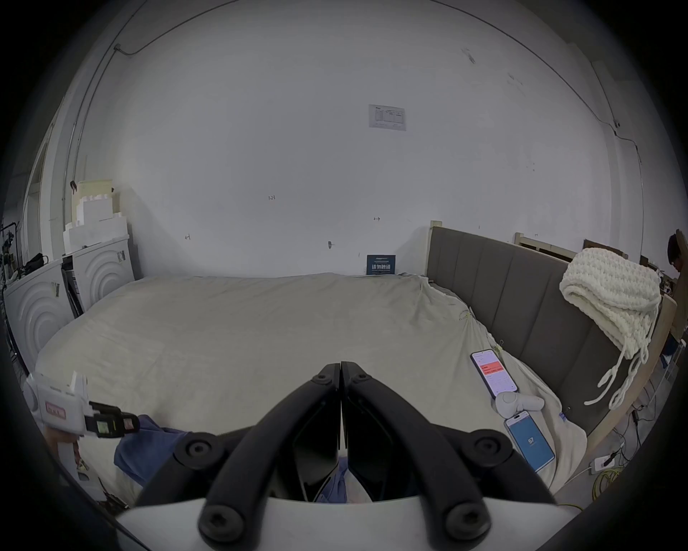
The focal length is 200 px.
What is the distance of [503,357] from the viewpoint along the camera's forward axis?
0.42 meters

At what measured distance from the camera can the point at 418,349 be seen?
525 mm

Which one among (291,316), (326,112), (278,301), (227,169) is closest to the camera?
(291,316)

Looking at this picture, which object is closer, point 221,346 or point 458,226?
point 221,346

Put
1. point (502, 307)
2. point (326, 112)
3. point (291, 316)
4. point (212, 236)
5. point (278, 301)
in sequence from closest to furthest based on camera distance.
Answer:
1. point (502, 307)
2. point (291, 316)
3. point (278, 301)
4. point (326, 112)
5. point (212, 236)

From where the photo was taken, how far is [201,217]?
107.3cm

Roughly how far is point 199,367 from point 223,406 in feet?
0.53

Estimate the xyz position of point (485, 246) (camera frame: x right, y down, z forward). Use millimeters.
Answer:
(509, -107, 617)

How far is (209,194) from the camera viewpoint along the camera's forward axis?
1.03 meters

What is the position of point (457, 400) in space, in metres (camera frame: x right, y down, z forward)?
(0.251, 0.275, 0.351)

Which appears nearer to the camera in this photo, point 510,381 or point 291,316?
point 510,381

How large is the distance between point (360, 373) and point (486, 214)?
1525mm

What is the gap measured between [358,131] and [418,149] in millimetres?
378

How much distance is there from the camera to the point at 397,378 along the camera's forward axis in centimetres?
43.2

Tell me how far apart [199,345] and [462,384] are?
737 millimetres

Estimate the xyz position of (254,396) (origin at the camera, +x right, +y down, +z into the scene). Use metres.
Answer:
(-0.197, 0.265, 0.371)

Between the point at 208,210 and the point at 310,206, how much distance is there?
0.67 meters

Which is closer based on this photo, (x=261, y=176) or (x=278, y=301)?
(x=278, y=301)

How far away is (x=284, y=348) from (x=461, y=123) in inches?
63.18

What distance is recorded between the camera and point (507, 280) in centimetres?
49.4

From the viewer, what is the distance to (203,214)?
3.512ft

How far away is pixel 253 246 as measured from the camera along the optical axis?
1.16 meters

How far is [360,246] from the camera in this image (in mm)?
1195
